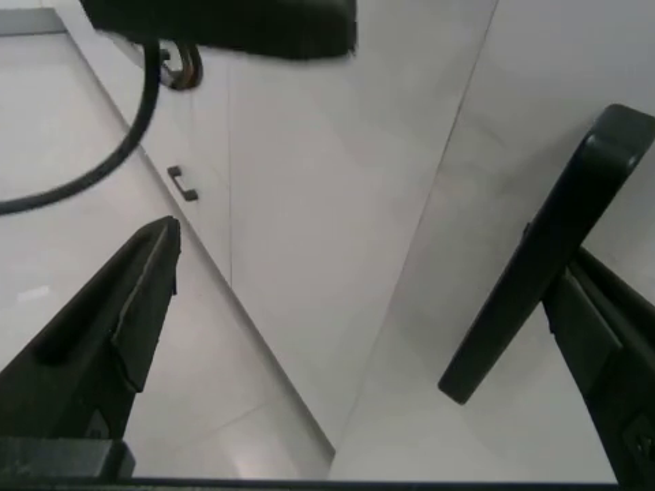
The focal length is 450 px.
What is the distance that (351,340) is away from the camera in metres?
0.511

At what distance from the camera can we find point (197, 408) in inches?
28.55

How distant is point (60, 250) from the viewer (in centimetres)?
93.1

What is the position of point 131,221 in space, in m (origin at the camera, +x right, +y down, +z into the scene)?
(-0.449, -0.055, 1.010)

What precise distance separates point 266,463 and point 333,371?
0.218 meters

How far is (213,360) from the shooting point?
0.792m

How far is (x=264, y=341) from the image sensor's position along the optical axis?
2.746 ft

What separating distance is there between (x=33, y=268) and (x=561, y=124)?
38.49 inches

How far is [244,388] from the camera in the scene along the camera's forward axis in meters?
0.764

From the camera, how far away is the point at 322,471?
0.687 meters

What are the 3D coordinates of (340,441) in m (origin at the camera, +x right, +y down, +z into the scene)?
(0.017, 0.273, 0.625)

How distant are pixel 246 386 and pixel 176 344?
15.4 centimetres

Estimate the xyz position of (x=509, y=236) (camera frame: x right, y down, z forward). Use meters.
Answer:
(0.109, -0.006, 0.271)

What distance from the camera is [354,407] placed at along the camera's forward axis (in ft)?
1.826

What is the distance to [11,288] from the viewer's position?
84.4cm
